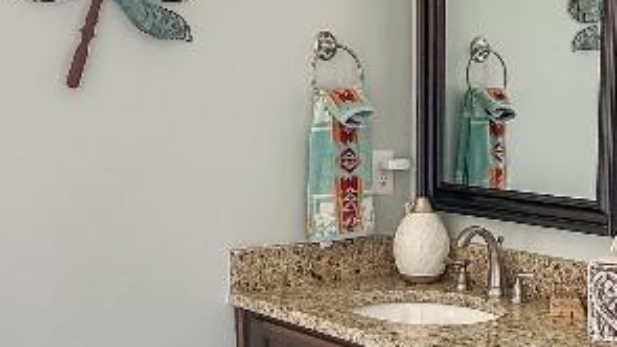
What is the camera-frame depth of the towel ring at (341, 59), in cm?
296.9
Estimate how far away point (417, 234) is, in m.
2.97
